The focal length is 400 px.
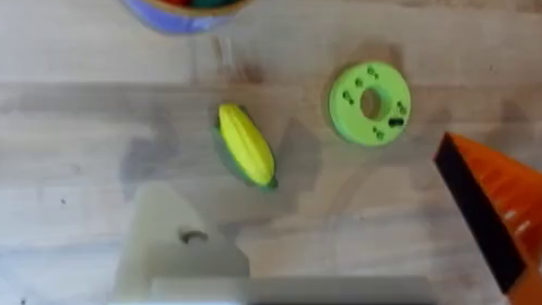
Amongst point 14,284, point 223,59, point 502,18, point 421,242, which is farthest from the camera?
point 502,18

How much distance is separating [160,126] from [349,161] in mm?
199

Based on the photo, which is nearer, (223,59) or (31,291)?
(31,291)

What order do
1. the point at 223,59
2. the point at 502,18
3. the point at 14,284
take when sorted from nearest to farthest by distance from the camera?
1. the point at 14,284
2. the point at 223,59
3. the point at 502,18

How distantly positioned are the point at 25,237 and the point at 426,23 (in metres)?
0.466

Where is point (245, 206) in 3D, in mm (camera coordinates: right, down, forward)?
(-25, 52, 388)

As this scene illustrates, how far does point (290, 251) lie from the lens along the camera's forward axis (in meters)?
0.403

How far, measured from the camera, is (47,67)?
332mm

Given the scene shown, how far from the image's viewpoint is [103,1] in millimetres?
350

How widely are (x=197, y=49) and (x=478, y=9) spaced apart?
0.352 metres

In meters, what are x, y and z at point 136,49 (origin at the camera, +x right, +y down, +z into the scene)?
(-0.124, -0.095, 0.358)

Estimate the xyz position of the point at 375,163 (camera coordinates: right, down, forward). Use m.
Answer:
(0.113, 0.012, 0.439)

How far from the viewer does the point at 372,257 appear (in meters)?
0.435

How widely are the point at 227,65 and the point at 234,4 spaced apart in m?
0.094

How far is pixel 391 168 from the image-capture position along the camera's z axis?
446mm

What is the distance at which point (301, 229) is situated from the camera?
1.338 feet

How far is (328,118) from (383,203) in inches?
4.40

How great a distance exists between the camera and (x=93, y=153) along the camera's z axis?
34.2cm

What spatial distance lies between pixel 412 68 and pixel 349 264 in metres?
0.229

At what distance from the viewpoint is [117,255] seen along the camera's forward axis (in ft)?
1.138

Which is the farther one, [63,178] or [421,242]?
[421,242]

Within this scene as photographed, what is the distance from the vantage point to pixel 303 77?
0.413 m

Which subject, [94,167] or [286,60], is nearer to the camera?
[94,167]
